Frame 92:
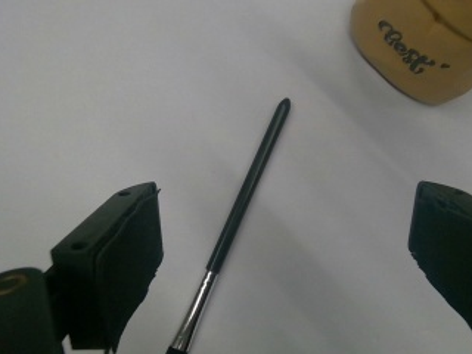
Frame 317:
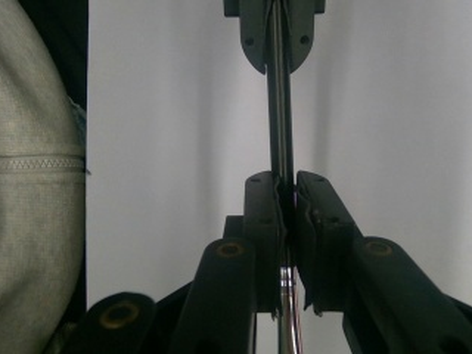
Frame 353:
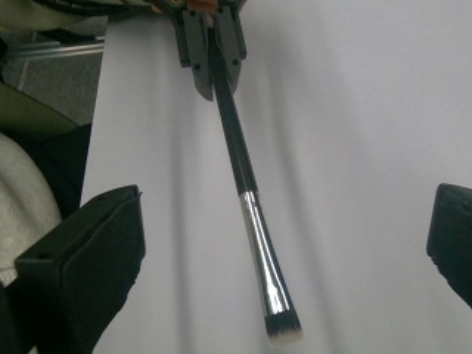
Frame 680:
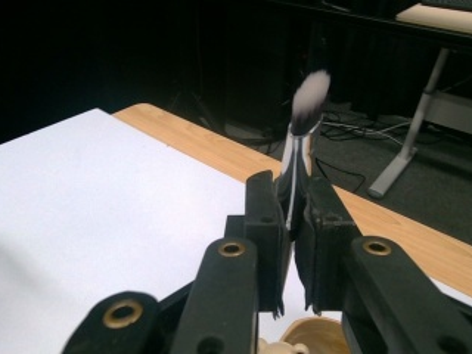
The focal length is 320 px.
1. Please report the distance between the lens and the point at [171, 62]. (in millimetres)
1503 millimeters
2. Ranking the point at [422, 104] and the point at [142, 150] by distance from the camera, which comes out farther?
the point at [422, 104]
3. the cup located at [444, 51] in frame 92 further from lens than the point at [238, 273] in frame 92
no
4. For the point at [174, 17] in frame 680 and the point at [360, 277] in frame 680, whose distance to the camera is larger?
the point at [174, 17] in frame 680
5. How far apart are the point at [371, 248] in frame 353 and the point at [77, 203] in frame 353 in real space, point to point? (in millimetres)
279 millimeters
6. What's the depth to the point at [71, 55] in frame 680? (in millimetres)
1142 millimeters
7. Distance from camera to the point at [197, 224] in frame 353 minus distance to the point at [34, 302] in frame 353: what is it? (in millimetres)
154 millimeters
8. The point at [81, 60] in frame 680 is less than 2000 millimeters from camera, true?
yes
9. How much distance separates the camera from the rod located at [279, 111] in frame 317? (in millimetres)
87 millimeters
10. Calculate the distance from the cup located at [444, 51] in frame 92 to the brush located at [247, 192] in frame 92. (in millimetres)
114 millimeters
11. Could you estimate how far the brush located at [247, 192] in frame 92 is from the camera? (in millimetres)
173 millimeters
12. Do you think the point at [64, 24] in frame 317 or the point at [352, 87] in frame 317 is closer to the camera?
the point at [352, 87] in frame 317
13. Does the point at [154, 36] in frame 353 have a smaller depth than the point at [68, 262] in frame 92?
no
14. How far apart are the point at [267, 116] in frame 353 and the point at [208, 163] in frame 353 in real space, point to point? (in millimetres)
58 millimeters
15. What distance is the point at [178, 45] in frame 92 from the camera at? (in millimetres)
195 millimeters
